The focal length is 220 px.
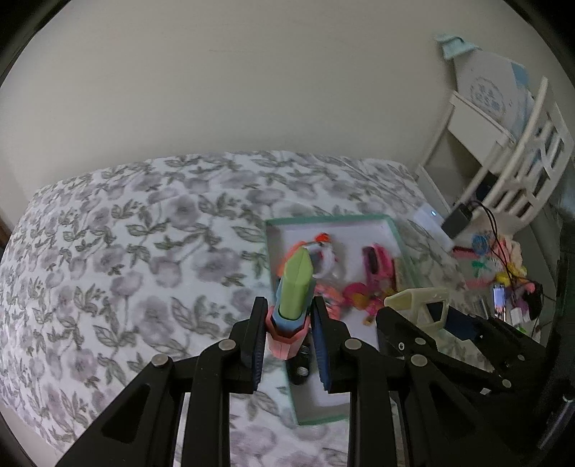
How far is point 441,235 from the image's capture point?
0.39m

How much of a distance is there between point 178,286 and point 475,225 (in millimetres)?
650

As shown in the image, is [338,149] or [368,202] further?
[338,149]

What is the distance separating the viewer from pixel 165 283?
0.973 feet

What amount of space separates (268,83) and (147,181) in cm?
34.3

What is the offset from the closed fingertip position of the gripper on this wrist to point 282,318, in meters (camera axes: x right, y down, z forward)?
(-0.002, -0.001, -0.030)

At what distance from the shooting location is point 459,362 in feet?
0.24

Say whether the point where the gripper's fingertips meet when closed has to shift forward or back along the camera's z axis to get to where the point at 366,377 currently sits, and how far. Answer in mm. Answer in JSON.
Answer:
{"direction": "back", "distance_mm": 72}

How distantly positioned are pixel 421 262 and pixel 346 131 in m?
0.36

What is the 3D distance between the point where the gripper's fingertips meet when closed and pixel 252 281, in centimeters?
19.3

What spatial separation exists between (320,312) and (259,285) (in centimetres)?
22.2

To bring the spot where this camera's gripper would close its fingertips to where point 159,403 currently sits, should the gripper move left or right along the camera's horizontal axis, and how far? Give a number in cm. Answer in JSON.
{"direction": "left", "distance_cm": 3.8}

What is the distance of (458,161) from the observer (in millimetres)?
561

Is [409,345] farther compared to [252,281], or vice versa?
[252,281]

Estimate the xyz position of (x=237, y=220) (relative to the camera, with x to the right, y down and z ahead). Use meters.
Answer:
(-0.085, -0.045, 0.374)

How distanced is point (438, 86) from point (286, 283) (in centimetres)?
64.1

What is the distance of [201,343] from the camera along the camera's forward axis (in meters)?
0.26

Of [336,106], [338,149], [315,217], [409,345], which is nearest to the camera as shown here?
[409,345]

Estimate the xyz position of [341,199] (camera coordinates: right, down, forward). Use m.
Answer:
(0.113, -0.096, 0.432)

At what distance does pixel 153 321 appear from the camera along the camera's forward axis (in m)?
0.26

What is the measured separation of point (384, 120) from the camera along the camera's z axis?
45.9 cm

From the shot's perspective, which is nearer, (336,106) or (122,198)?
(122,198)

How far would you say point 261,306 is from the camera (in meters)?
0.11

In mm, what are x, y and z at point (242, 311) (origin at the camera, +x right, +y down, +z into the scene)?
(-61, 88, 290)

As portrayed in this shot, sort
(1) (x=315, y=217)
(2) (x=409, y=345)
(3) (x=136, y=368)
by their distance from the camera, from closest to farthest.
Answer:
(2) (x=409, y=345)
(3) (x=136, y=368)
(1) (x=315, y=217)

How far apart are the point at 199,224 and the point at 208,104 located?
28.1 centimetres

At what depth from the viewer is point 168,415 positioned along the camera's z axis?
0.154 feet
